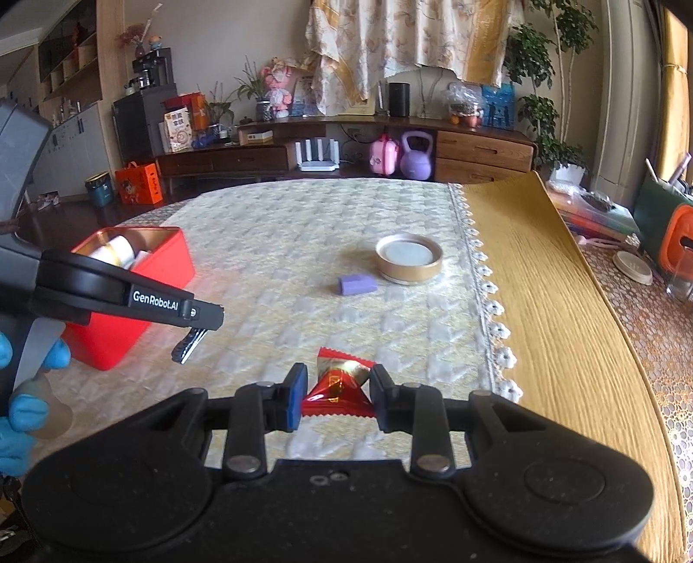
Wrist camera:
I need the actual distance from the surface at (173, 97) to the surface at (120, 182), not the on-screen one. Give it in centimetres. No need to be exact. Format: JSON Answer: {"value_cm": 80}
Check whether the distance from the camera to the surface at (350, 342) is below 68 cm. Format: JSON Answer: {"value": true}
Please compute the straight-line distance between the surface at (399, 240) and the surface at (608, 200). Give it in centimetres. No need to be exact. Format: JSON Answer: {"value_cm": 42}
